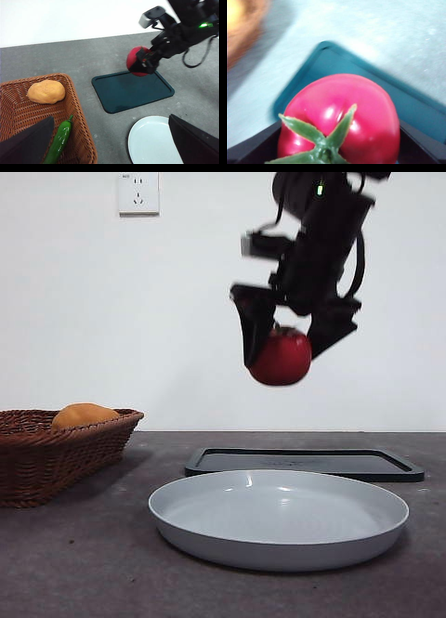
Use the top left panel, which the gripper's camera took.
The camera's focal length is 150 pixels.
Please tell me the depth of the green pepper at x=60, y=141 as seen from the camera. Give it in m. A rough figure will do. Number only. 0.34
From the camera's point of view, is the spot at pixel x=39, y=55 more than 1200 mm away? no
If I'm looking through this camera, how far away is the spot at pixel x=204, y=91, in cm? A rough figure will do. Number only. 58
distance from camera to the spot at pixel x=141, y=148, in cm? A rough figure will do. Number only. 39
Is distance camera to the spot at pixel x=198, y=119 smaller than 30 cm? no
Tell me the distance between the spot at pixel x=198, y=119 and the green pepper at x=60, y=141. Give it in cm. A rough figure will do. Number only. 41
